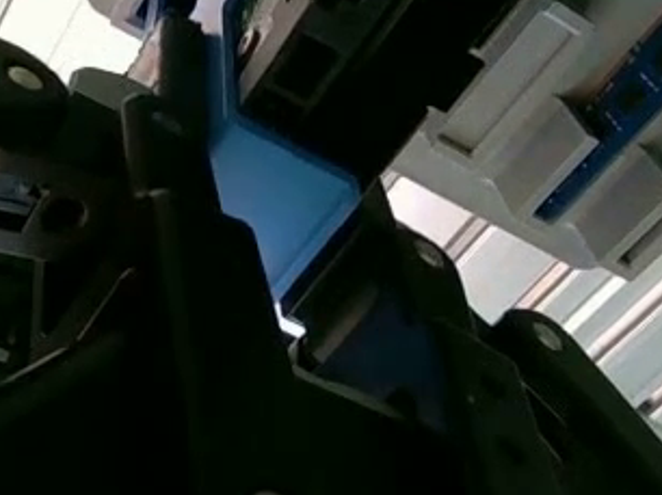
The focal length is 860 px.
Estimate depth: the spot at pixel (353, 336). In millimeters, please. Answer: 116 millimeters.
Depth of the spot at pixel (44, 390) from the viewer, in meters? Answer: 0.072 meters.
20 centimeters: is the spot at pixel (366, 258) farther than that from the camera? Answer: No.
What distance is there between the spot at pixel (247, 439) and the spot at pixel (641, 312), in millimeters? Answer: 306 millimeters.
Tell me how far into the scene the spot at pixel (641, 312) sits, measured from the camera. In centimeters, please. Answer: 35.0 centimeters.
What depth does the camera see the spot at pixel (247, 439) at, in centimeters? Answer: 7.0 centimeters.
